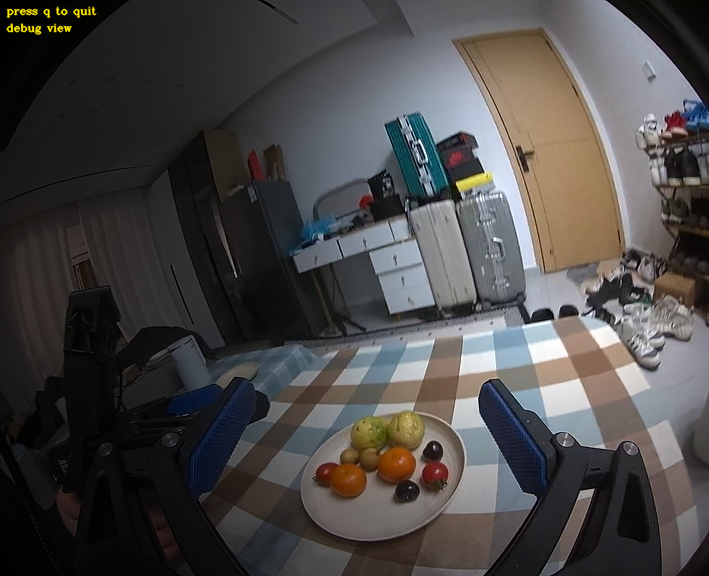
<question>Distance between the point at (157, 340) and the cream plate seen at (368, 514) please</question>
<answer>about 1.98 meters</answer>
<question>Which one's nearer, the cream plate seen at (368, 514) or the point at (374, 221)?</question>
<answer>the cream plate seen at (368, 514)</answer>
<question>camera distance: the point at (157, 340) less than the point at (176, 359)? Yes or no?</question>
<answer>no</answer>
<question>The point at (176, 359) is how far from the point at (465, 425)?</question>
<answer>about 1.15 meters</answer>
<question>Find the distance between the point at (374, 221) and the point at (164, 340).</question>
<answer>about 1.79 meters</answer>
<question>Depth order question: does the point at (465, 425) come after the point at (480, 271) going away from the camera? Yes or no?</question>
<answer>no</answer>
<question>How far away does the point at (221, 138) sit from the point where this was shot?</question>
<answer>about 2.18 meters</answer>
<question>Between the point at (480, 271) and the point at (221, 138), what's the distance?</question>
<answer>about 2.83 meters</answer>
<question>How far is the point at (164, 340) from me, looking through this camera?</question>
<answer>about 1.55 meters</answer>
